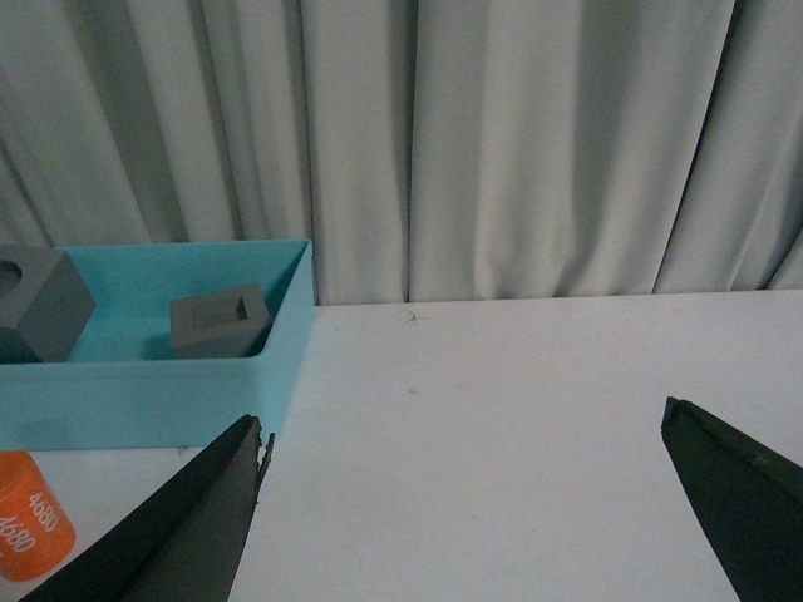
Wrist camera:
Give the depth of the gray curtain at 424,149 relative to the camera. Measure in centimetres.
53.2 centimeters.
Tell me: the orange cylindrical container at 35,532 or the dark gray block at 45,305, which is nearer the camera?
The orange cylindrical container.
